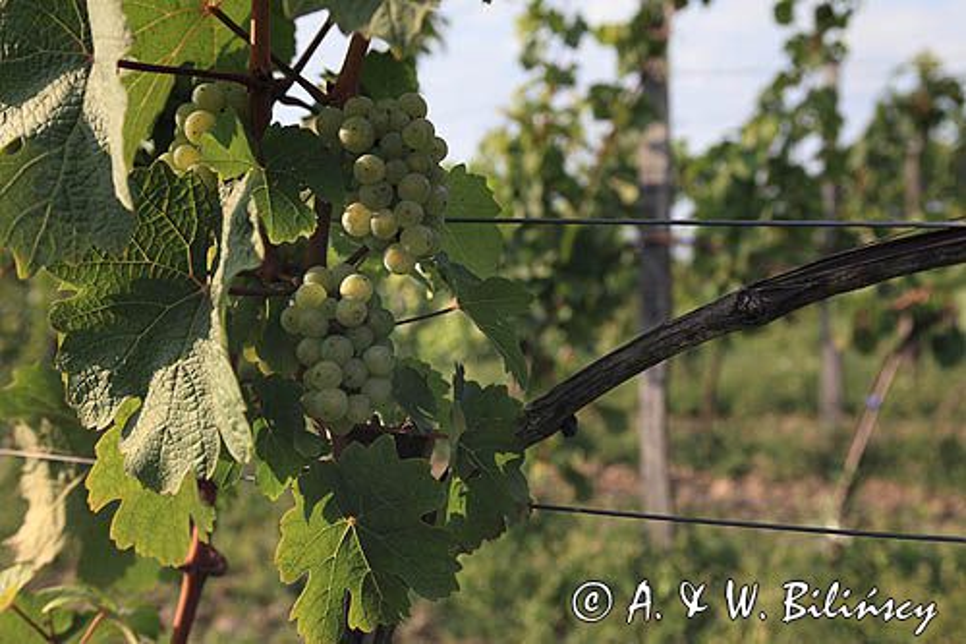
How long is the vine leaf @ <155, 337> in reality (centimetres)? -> ~17.4 cm
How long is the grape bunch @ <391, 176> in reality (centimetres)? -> ~9.8 cm
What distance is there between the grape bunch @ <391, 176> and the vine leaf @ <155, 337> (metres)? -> ~0.155 m
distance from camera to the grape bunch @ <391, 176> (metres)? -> ~1.020 m
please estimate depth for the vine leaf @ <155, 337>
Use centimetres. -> ~99.4 cm
